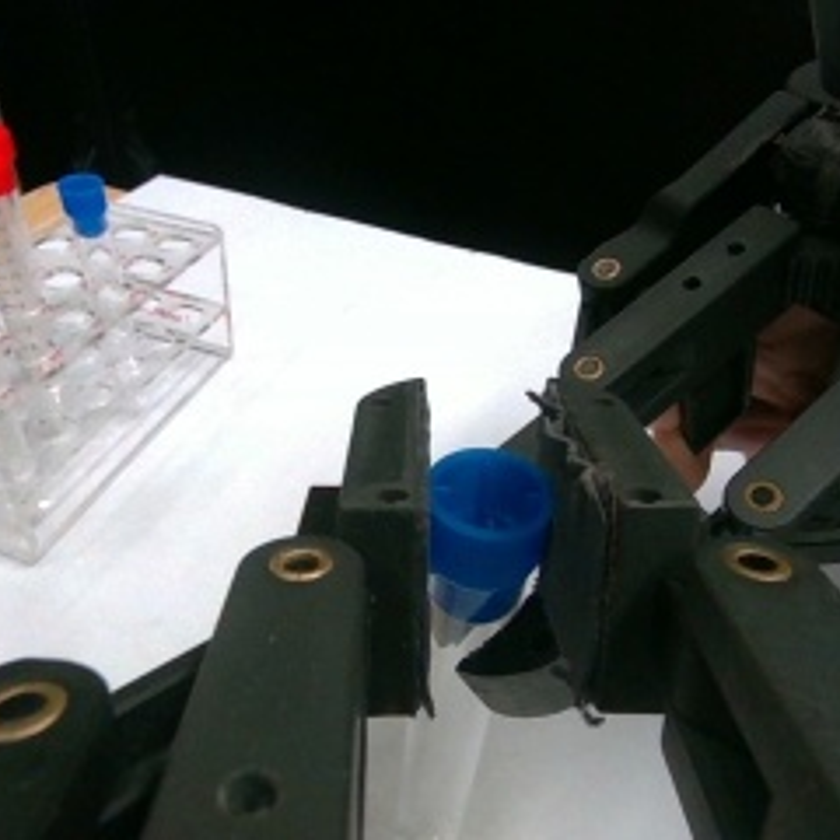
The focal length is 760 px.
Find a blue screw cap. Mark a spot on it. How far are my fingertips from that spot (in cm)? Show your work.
Where the fingertips would meet: at (477, 471), depth ≈ 11.4 cm
Blue screw cap: at (484, 526), depth ≈ 9.7 cm
Ahead = object depth − fingertip depth = 9.7 − 11.4 = -1.7 cm
Right of the fingertips ≈ 0.0 cm
Down from the fingertips ≈ 0.6 cm
Distance = √(ahead² + right² + down²) = √((-1.7)² + 0.0² + 0.6²) = 1.8 cm
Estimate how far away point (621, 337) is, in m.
0.135
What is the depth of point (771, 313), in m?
0.142
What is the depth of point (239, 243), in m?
0.496
